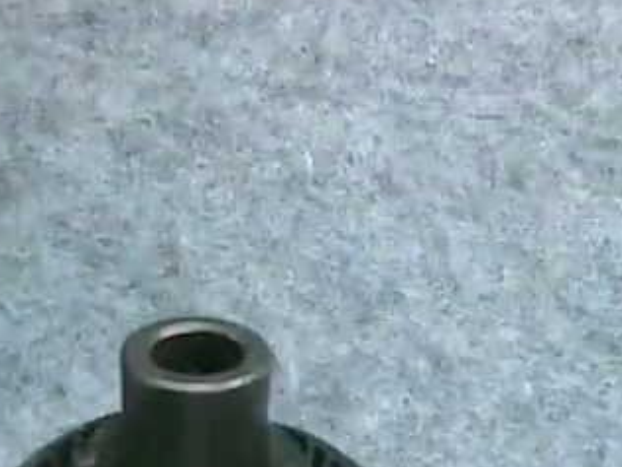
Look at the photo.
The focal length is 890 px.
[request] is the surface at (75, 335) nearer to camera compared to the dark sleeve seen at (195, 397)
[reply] No
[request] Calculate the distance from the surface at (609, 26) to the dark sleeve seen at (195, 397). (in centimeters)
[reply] About 13.7 cm
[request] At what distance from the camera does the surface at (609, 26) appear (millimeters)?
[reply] About 196 mm
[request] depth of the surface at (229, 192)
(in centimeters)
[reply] About 17.9 cm
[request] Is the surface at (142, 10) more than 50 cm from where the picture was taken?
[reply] No
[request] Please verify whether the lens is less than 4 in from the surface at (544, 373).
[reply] No
